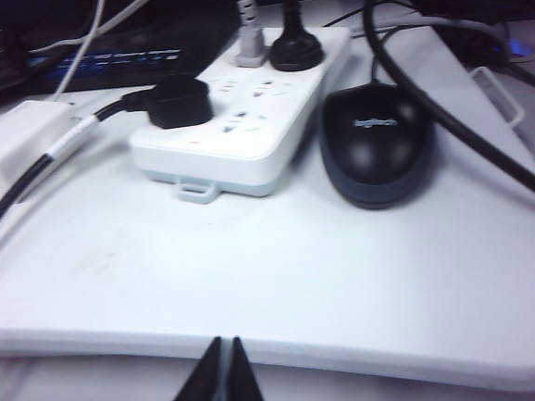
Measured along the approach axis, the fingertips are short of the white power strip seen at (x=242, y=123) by 15.2 centimeters.
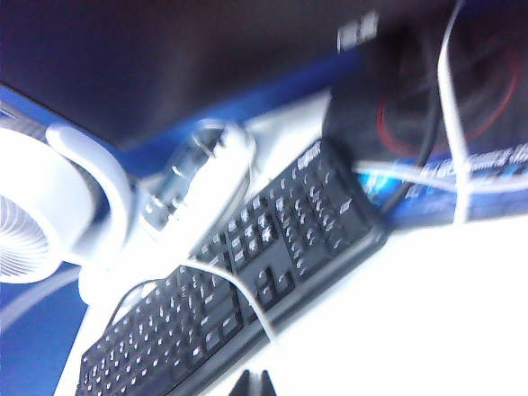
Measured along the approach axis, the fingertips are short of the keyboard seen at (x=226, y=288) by 24.4 centimeters.
